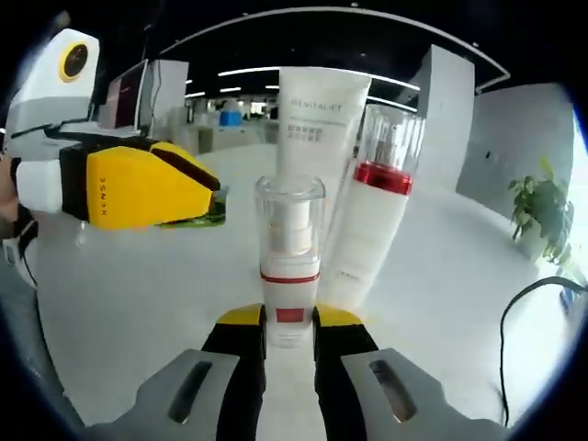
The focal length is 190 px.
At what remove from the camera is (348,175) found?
0.116 meters

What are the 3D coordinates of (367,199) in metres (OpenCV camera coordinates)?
(0.045, -0.013, 0.107)

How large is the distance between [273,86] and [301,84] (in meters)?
4.896

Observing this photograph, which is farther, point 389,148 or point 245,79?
point 245,79

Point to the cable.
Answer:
(528, 289)

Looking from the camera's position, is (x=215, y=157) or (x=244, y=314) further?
(x=215, y=157)

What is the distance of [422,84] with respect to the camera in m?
1.866

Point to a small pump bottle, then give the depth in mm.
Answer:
(289, 253), 84 mm

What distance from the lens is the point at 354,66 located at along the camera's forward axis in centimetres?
311.7

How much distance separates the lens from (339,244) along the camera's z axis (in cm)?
13.0

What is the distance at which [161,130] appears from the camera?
125.12 inches

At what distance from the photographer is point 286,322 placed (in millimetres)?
98

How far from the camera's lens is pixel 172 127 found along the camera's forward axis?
3.021m

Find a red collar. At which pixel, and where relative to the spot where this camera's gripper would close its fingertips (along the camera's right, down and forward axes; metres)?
(383, 178), offset (0.042, -0.080, -0.026)

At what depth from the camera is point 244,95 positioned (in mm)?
4068

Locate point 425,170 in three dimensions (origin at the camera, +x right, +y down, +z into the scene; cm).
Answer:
(180.6, -68.1, 208.4)

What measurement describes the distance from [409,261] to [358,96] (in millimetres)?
231

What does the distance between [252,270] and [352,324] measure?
0.140 m

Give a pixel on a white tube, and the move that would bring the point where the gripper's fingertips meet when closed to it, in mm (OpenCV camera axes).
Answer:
(317,124), offset (5, -116, -18)

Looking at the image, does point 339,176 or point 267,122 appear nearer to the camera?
point 339,176

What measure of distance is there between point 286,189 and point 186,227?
9.07 inches
